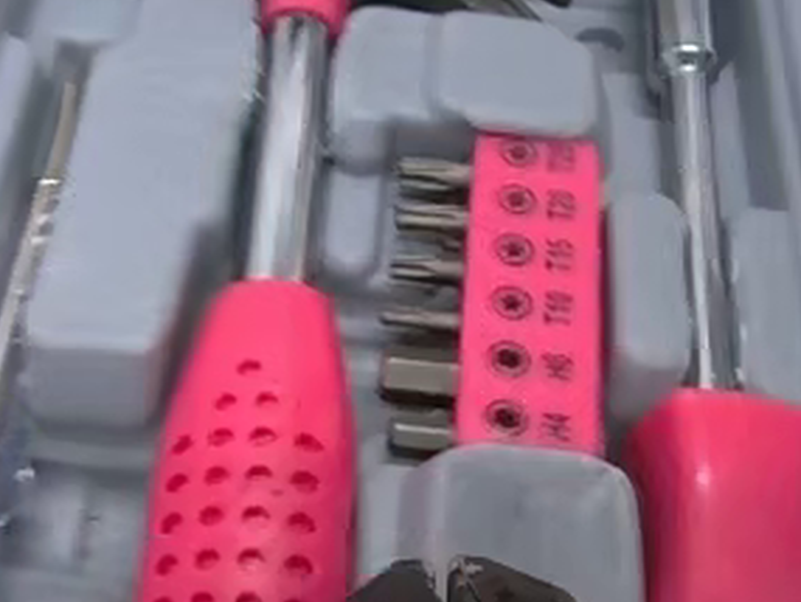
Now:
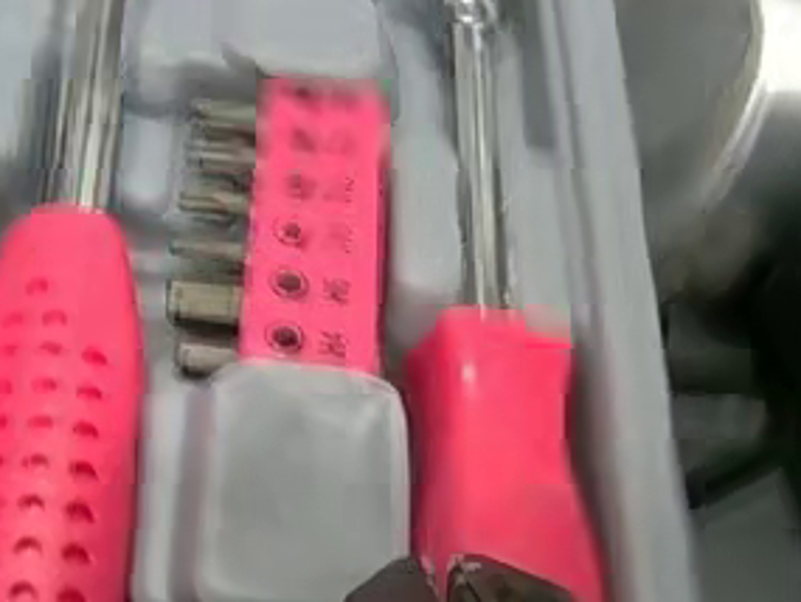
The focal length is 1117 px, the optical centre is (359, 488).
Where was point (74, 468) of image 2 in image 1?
[289, 562]
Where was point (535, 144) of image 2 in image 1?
[764, 199]
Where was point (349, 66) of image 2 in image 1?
[565, 119]
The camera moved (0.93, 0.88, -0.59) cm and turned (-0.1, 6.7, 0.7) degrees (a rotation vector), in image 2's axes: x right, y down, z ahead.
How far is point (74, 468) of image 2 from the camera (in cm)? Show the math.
Match in image 1: (289, 562)
Lens distortion: small
With the camera's turn undone = (289, 562) rotated by (0.1, -6.7, -0.7) degrees = (157, 563)
Disparity in y = 563 - 468 = 95 px
Pixels from centre = 563 - 488 = 75 px
Depth = (focal length * move down - pixels from centre * move ahead) / disparity = (1117 * 0.88 - 75 * (-0.59)) / 95 = (982.96 - (-44.25)) / 95 = 1027.21 / 95 = 10.8 cm
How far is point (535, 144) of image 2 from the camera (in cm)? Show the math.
Match in image 1: (764, 199)
Lens distortion: small
With the camera's turn undone = (764, 199) rotated by (0.1, -6.7, -0.7) degrees = (618, 203)
Disparity in x = 618 - 535 = 83 px
Pixels from centre = 618 - 359 = 259 px
Depth = (focal length * move right - pixels from centre * move ahead) / disparity = (1117 * 0.93 - 259 * (-0.59)) / 83 = (1038.81 - (-152.81)) / 83 = 1191.62 / 83 = 14.4 cm
